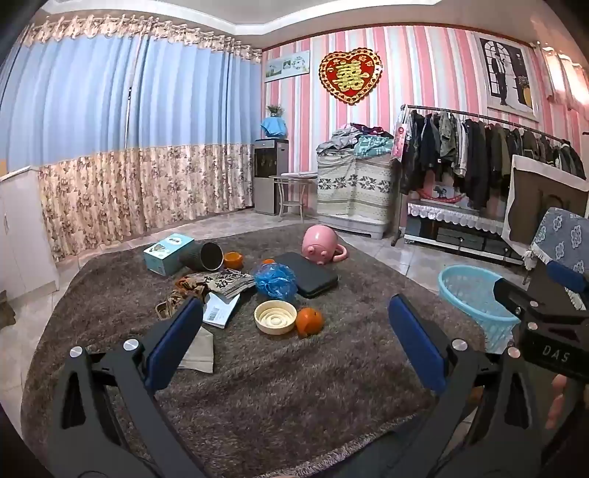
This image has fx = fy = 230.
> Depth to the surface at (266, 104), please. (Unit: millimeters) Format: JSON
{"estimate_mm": 2968}
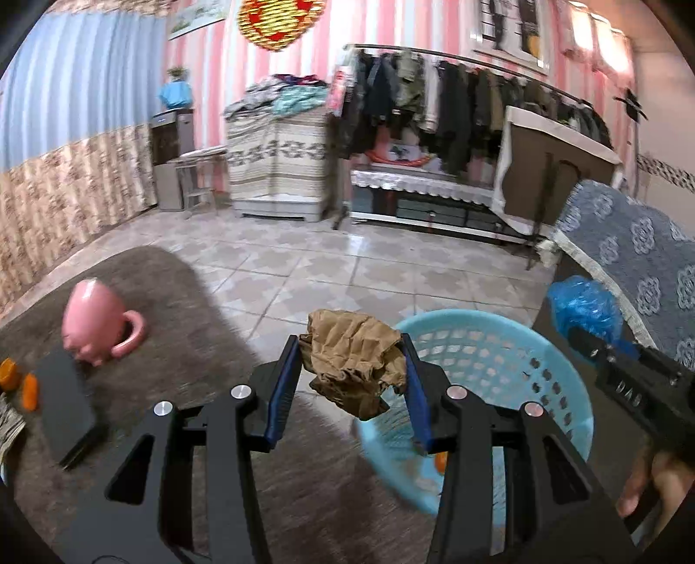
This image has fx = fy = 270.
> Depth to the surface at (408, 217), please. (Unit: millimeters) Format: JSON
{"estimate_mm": 1843}
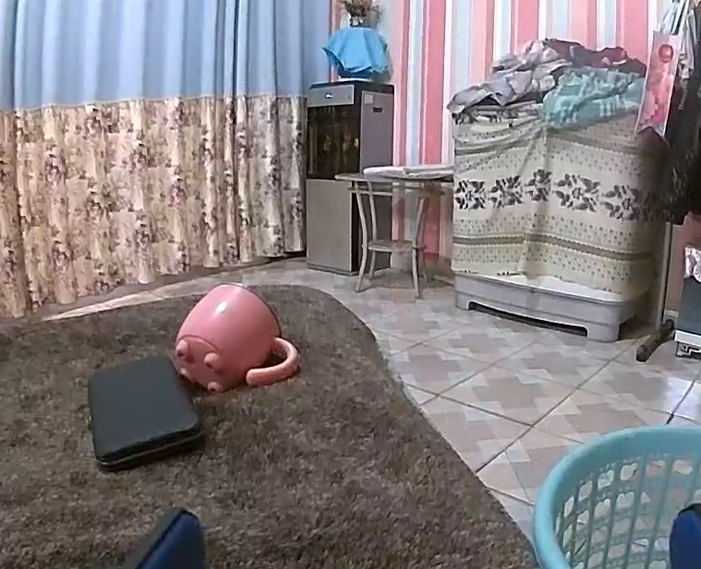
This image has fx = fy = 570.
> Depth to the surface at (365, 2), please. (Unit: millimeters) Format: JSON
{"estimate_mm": 2879}
